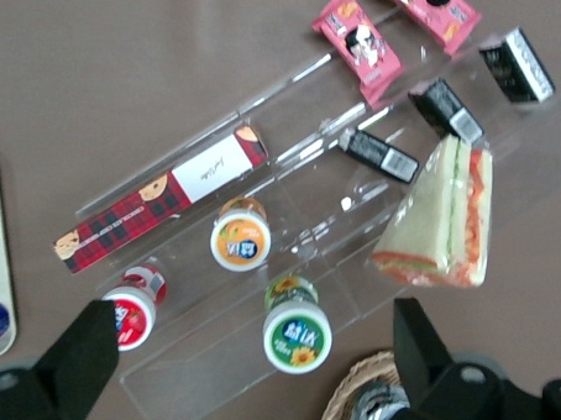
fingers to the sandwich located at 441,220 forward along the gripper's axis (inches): 8.8
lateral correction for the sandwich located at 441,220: right
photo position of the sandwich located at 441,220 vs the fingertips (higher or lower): higher
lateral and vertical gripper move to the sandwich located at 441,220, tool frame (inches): right 5.1, down 1.6
